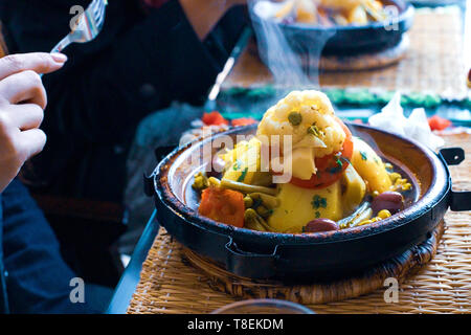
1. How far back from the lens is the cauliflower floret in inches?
Looks like 25.4 inches.
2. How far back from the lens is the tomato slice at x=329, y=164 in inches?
Looks like 26.1 inches.
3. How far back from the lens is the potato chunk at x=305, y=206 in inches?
Looks like 26.3 inches.
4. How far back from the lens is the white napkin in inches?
Looks like 31.8 inches.
